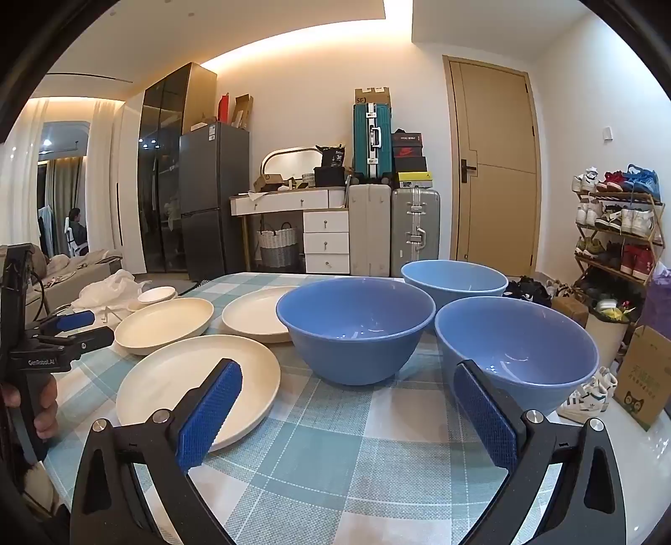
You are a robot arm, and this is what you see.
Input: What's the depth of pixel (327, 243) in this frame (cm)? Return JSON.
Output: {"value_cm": 209.9}
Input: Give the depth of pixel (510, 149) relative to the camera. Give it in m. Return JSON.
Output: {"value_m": 1.957}
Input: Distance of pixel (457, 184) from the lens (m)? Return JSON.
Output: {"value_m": 2.202}
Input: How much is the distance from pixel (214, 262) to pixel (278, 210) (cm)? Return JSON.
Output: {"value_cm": 85.1}
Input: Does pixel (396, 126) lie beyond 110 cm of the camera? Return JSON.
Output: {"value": true}
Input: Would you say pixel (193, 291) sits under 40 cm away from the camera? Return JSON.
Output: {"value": false}
